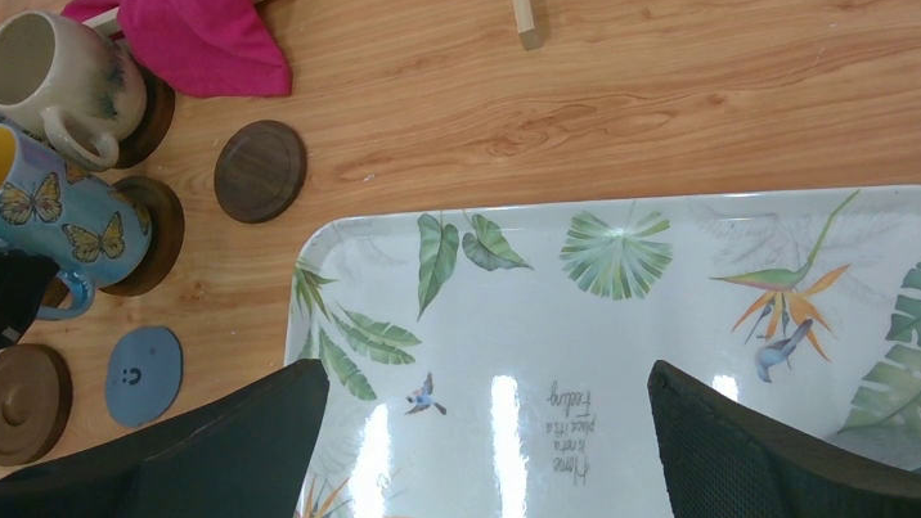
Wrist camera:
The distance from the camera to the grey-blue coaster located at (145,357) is 47.0 cm.
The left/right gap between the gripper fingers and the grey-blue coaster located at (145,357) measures 30.1 cm left.
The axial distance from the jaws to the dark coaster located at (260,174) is 29.6 cm.
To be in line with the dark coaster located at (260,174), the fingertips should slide 19.8 cm left.
